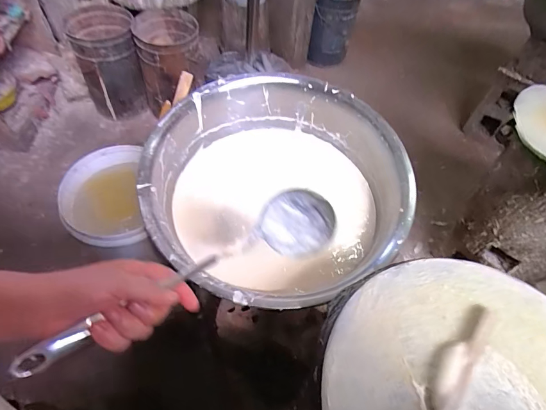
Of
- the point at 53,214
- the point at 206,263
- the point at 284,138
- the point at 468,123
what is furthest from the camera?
the point at 468,123

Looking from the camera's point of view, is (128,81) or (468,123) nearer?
(128,81)

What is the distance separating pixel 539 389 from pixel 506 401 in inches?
1.85

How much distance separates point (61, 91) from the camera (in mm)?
1838

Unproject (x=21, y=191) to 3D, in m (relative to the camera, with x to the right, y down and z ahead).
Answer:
(-1.034, -0.057, 1.488)

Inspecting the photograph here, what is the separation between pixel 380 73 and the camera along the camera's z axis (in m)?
2.084

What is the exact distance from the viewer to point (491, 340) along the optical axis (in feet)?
1.481

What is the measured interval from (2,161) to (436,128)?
7.233 ft

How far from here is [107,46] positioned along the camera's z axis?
154.3 centimetres

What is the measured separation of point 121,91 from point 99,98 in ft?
0.522

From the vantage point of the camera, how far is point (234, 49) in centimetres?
209.8

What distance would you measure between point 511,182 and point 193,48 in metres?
1.334

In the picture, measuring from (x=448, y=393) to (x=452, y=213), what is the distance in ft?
4.704

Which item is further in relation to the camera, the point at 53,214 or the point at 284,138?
the point at 53,214

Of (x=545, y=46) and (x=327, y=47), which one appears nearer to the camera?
(x=545, y=46)

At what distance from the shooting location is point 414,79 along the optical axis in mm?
2050

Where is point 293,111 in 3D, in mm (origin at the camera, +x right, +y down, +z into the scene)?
(52, -243, 938)

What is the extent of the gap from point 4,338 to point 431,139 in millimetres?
2085

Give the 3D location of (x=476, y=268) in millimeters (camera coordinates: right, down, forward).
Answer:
(297, 93, 528)

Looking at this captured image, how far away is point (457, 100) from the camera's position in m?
2.043

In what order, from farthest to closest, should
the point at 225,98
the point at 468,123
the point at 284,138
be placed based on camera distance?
the point at 468,123
the point at 284,138
the point at 225,98

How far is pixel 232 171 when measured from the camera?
3.405 feet

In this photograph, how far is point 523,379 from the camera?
0.431 metres
